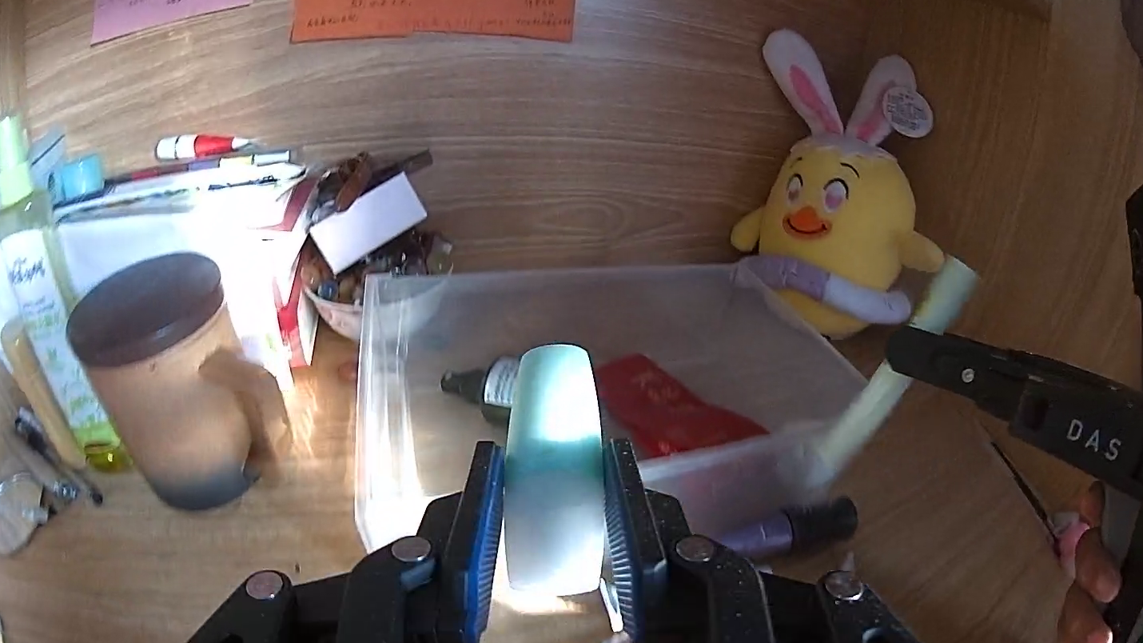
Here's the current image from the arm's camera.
<question>Taking x as the pixel column, increasing rightward, which object would argmin over x return: the purple bottle at (792, 524) or the dark dropper bottle at (488, 382)?</question>
<answer>the dark dropper bottle</answer>
<question>If the image is rotated 180 degrees, which side of the red packet at (672, 412) does the lidded brown mug end up on: right or left?</question>
<answer>right</answer>
<question>If the photo were a map with north at the top, would the purple bottle at (792, 524) be south of the lidded brown mug?</question>
<answer>yes</answer>
<question>Sorting objects by depth in ascending order, with depth measured from the camera, which comes first, the lidded brown mug or the red packet at (672, 412)?</question>
<answer>the lidded brown mug</answer>
<question>Suppose a sound pulse were emitted from the camera. Which would it hit sooner, the red packet at (672, 412) or the pale teal tube?</question>
<answer>the pale teal tube</answer>
<question>If a scanner swept across the photo starting from its left edge, which would it reach first, the lidded brown mug or the dark dropper bottle at (488, 382)?</question>
<answer>the lidded brown mug</answer>
